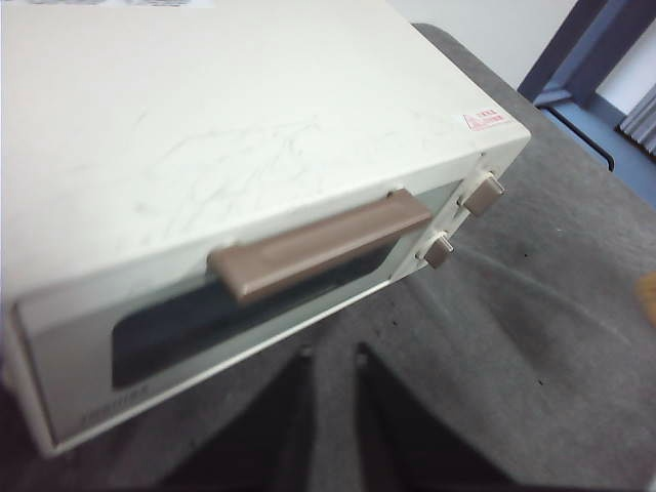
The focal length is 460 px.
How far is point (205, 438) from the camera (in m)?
0.340
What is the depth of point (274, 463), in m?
0.072
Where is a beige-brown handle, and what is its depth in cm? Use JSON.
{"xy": [256, 271], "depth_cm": 21.1}
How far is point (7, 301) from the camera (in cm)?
16.0
